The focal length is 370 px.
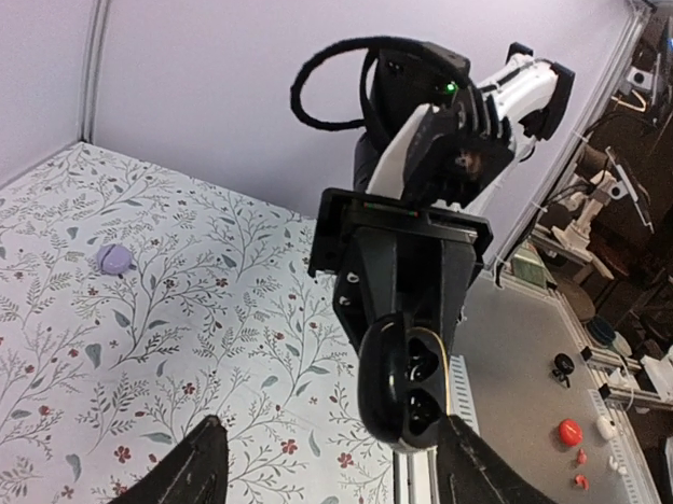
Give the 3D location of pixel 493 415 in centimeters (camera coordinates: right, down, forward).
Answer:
(23.0, 23.9, 47.0)

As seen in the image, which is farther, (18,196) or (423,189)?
(18,196)

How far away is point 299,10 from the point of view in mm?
570

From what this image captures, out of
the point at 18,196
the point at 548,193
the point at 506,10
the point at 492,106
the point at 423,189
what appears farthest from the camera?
the point at 548,193

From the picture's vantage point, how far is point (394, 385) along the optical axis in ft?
0.422

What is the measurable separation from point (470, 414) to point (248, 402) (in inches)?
11.98

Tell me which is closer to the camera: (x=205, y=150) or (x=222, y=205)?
(x=222, y=205)

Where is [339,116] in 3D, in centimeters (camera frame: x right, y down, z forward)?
(0.6, -26.1, 67.8)

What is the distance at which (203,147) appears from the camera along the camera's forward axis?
723 mm

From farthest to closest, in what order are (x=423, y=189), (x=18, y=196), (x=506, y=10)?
(x=506, y=10) → (x=18, y=196) → (x=423, y=189)

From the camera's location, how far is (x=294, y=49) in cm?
61.1

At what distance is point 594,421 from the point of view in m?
0.519

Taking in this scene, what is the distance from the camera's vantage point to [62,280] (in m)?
0.384

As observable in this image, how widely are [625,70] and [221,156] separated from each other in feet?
2.888

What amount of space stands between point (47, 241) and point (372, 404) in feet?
1.719

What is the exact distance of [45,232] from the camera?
1.410ft

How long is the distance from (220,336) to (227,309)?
4.8 cm

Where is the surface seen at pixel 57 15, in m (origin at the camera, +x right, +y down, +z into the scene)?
(-0.511, -0.434, 0.441)

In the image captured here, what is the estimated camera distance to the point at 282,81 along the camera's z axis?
645 mm

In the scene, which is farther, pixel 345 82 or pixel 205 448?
pixel 345 82

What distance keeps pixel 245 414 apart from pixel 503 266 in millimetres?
690

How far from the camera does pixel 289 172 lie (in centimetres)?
74.5

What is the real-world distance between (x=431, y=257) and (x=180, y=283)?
15.07 inches
